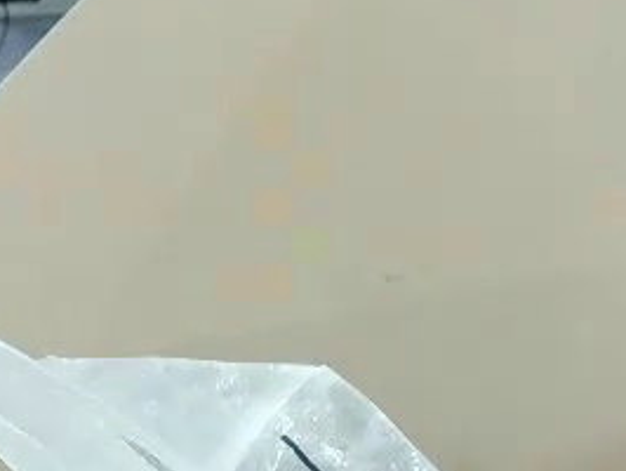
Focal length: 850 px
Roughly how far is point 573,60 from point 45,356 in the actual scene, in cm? 29.9 cm
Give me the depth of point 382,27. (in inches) 16.3 in
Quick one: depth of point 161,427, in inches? 14.5 in
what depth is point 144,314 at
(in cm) 38.3 cm
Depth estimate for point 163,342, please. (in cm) 38.2 cm
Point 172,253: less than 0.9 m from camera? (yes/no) yes
